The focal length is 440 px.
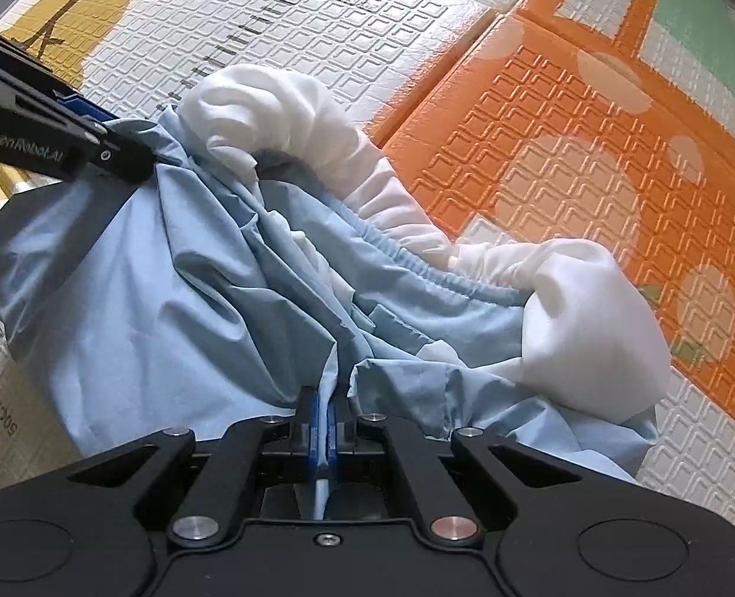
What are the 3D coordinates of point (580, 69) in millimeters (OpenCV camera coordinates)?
(134, -139, 219)

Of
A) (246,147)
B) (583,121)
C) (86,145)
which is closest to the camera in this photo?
(86,145)

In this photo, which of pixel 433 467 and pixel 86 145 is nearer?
pixel 433 467

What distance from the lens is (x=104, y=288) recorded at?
15.4 centimetres

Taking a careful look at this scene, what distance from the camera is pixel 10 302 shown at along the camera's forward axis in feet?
0.488

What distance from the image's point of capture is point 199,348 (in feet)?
0.485

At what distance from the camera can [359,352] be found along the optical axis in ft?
0.485

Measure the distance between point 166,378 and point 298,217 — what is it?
0.285 ft

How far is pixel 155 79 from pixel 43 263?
14.8cm

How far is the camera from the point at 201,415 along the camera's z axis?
5.20 inches

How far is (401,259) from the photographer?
0.183 m

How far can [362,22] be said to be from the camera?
233 millimetres

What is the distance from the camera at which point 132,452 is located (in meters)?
0.074

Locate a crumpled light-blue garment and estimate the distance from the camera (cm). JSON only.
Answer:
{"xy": [189, 324], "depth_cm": 15.0}

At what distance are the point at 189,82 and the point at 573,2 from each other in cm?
27.4

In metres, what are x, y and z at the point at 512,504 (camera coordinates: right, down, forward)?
(0.024, 0.033, 0.063)

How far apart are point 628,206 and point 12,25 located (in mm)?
622

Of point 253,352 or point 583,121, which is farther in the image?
point 583,121
